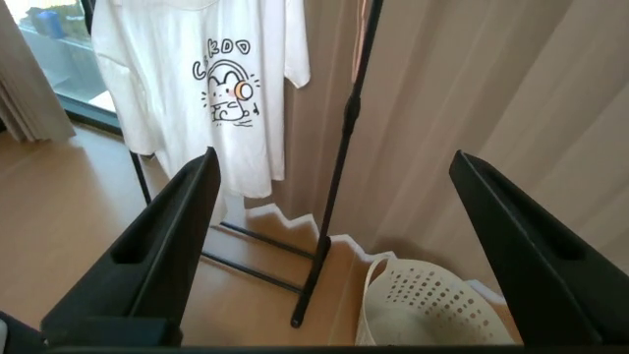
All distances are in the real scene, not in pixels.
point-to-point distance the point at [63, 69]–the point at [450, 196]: 1.839 m.
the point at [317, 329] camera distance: 1.125 m.
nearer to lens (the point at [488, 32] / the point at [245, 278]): The point at [488, 32].
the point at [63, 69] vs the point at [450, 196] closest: The point at [450, 196].
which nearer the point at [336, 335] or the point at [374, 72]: The point at [374, 72].
